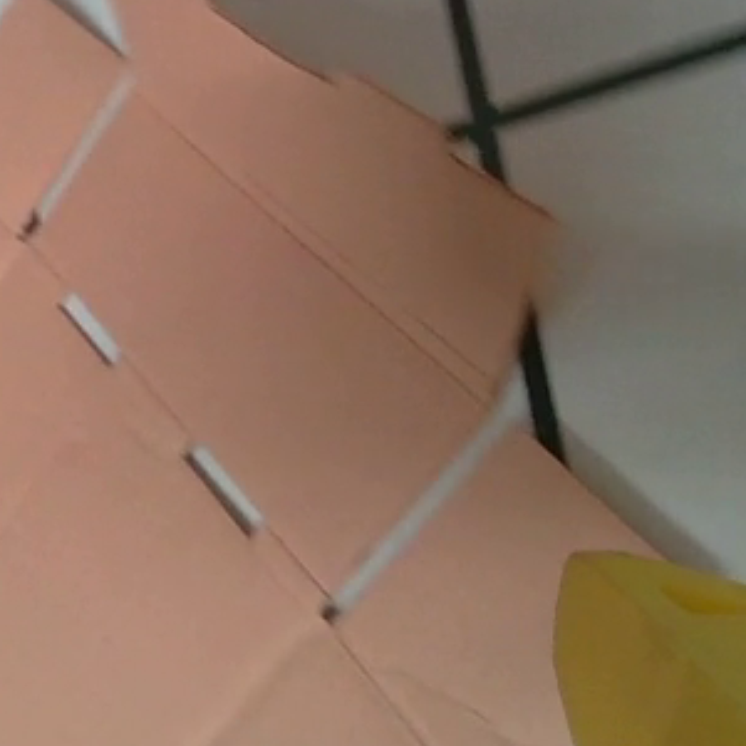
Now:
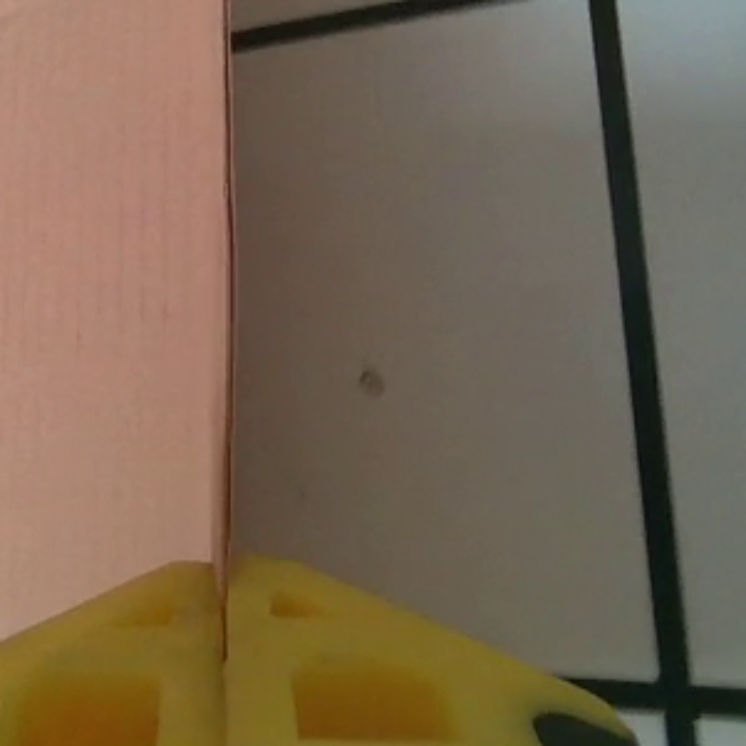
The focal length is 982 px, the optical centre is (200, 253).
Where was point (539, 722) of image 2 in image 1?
on the gripper
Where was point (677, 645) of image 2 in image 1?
[480, 86]
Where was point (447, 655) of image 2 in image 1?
on the gripper
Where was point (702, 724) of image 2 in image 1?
[502, 134]
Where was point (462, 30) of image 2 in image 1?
out of view
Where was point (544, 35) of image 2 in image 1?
out of view
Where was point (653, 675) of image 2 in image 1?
[465, 113]
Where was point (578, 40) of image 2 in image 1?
out of view
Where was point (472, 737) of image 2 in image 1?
on the gripper
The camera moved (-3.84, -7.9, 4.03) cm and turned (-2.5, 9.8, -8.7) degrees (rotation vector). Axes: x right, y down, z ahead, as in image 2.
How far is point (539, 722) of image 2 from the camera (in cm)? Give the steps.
Match in image 1: it moves with the camera, so can't triangulate
Depth ≈ 6.2 cm
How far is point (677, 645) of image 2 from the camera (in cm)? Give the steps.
Match in image 1: (480, 86)
Lens distortion: small
Corrected for the turn = (480, 86) rotated by (2.5, -9.8, 8.7) degrees = (331, 79)
Shift in y = 79 − 645 = -566 px
Pixels from centre = 79 − 253 = -174 px
Depth = (focal length × move down − pixels from centre × move ahead) / shift = (982 × (-7.9) − (-174) × 4.03) / (-566) = (-7757.8 − (-701.22)) / (-566) = -7056.58 / (-566) = 12.5 cm
